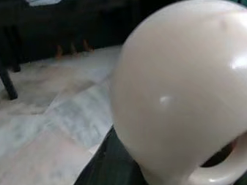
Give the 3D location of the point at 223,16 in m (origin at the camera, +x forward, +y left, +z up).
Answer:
(0.058, -0.020, 0.015)

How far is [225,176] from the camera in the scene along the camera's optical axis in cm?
5.8

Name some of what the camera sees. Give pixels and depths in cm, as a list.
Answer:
- cream broom handle (202, 110): 5.5 cm

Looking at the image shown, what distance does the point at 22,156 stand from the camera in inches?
44.20

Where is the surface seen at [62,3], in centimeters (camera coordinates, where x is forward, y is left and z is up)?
(118.5, 23.0, 34.1)

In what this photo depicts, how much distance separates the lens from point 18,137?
120.5cm

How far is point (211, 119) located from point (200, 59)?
12mm

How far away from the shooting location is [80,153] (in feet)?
3.604

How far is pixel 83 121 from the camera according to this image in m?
1.242

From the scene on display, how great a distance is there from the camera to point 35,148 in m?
1.146

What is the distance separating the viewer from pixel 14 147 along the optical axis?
1166 millimetres

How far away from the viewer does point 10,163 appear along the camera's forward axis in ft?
3.621

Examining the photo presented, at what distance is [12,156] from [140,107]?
1166mm
